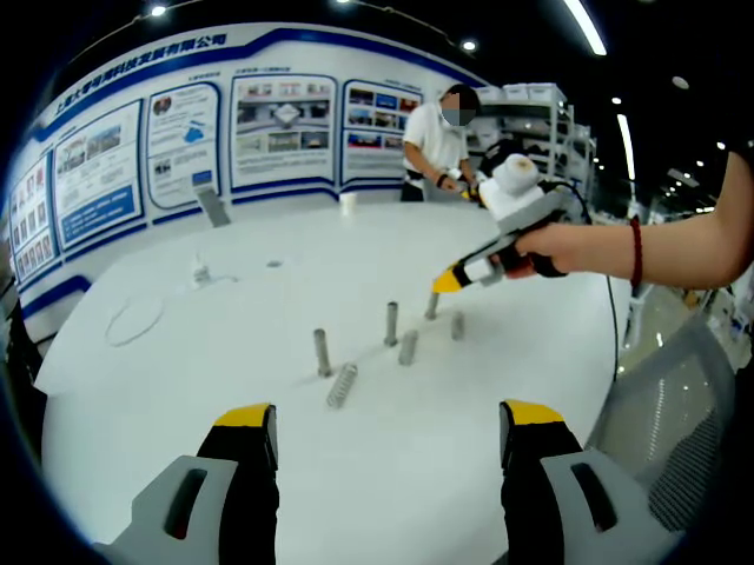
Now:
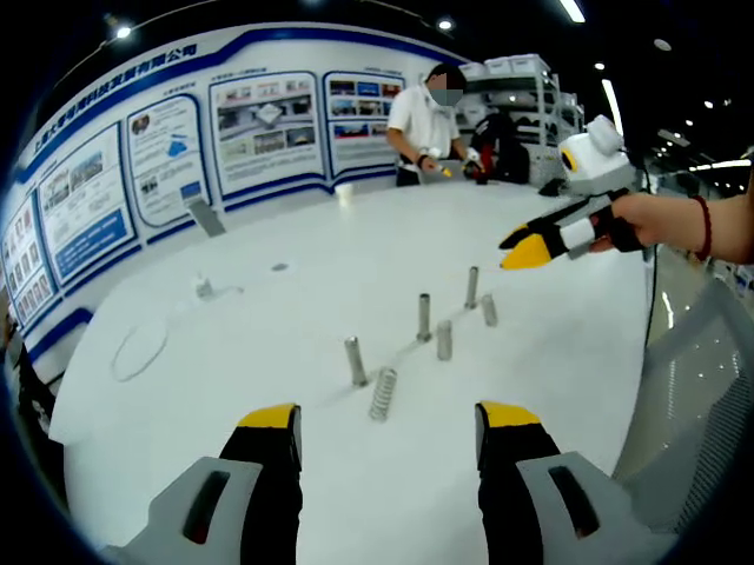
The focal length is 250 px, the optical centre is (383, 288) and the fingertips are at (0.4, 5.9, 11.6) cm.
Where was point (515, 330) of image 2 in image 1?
[479, 344]
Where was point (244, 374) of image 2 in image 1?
[225, 354]
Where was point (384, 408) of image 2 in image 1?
[341, 397]
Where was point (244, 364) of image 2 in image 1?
[227, 345]
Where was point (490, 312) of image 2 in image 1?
[457, 326]
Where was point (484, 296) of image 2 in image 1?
[454, 311]
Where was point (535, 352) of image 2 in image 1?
[496, 366]
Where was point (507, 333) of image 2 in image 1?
[470, 347]
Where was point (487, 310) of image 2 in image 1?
[454, 324]
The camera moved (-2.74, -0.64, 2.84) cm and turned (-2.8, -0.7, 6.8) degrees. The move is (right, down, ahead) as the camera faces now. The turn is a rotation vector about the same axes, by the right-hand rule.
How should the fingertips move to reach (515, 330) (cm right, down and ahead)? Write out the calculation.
Match in image 1: (479, 344)
Lens distortion: too large to triangulate
Estimated depth ≈ 27.7 cm
Right of the camera ≈ 16.4 cm
Down from the camera ≈ 5.1 cm
From the fingertips = (right, down, depth) - fingertips = (16.4, 5.1, 27.7) - (0.4, 5.9, 11.6) = (16.0, -0.8, 16.1) cm
Would the fingertips close on that exact spot? no
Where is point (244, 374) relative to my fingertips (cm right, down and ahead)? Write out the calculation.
Match in image 1: (225, 354)
Lens distortion: too large to triangulate
Estimated depth ≈ 24.6 cm
Right of the camera ≈ -16.2 cm
Down from the camera ≈ 10.0 cm
From the fingertips = (right, down, depth) - fingertips = (-16.2, 10.0, 24.6) - (0.4, 5.9, 11.6) = (-16.6, 4.1, 13.0) cm
Would the fingertips close on that exact spot? no
